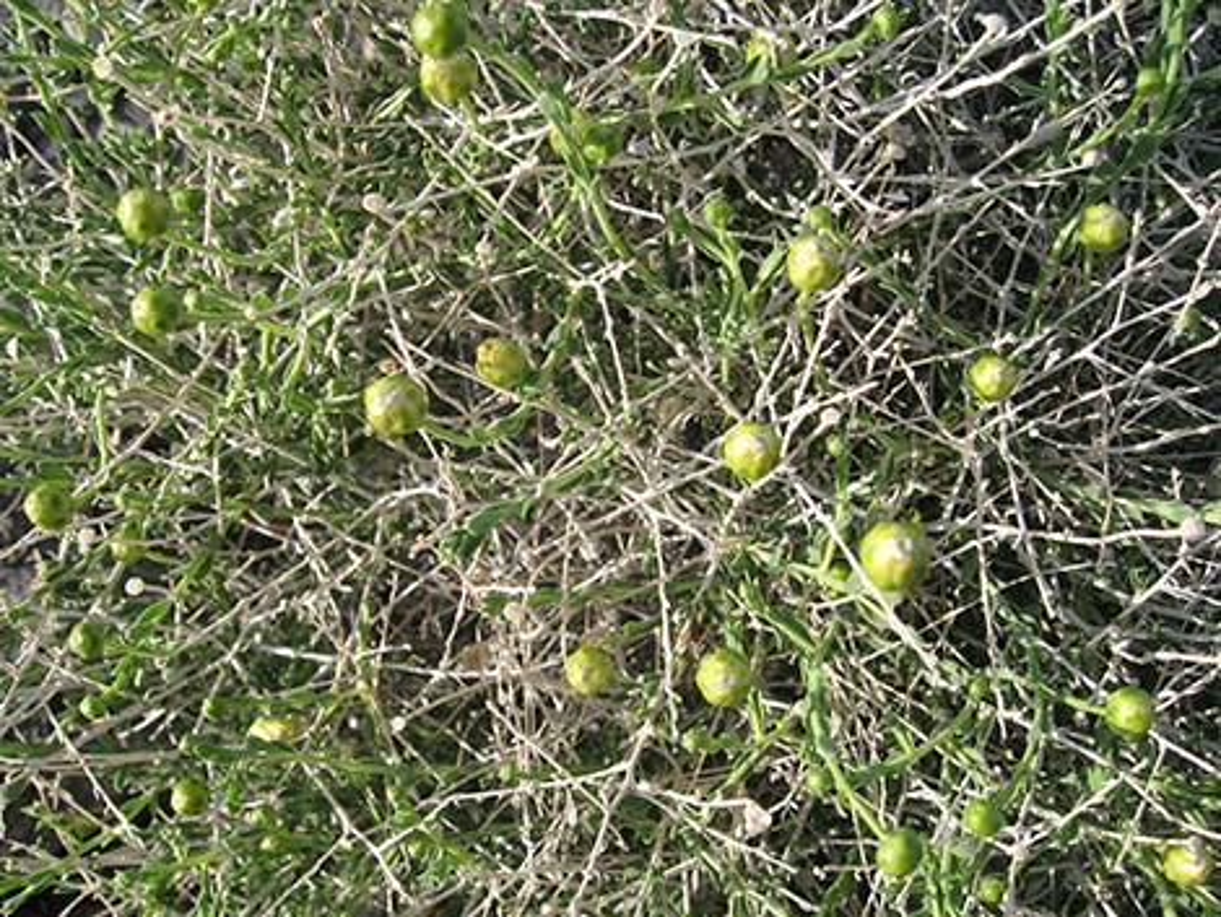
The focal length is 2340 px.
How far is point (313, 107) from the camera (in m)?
0.499
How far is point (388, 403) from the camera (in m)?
0.394
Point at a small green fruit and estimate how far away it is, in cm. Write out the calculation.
Location: (894, 557)
Endpoints: (879, 523), (910, 588)
Apparent span = √((910 - 879)² + (588 - 523)²) = 72 px
Physical span ≈ 1.2 cm
Depth = focal length × physical span / apparent span = 2340 × 1.2 / 72 = 39.0 cm
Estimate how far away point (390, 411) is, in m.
0.395
